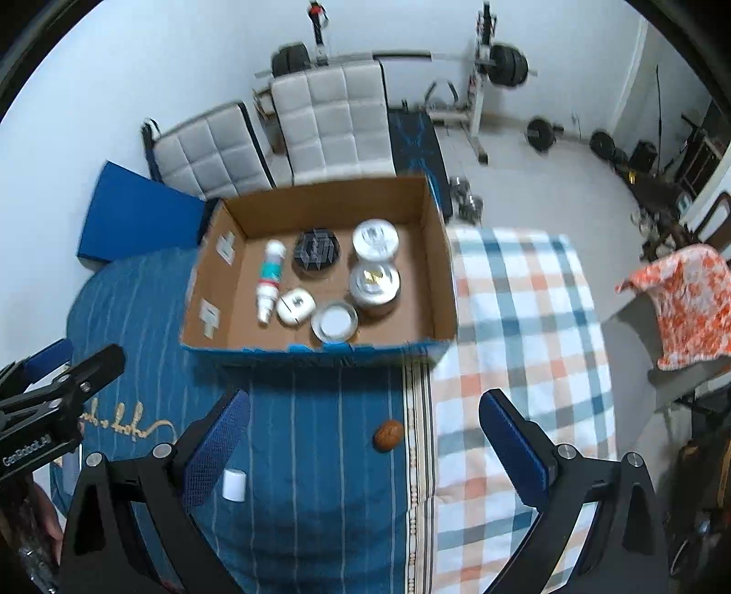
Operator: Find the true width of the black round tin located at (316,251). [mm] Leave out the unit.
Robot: 74
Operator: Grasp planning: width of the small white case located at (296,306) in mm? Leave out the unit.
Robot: 58
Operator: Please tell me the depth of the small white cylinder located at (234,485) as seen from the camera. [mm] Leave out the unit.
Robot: 302
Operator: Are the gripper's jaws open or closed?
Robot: The gripper is open, with its two jaws spread wide apart.
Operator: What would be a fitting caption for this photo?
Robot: An open gripper hovers over a bed where a cardboard box holds several small containers.
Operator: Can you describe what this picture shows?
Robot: A black gripper with blue pads is above a bed with blue striped and checked covers, where a cardboard box holds round containers and a white bottle, with a barbell and weights in the room behind.
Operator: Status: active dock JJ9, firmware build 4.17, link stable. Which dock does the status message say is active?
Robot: Dock JJ9
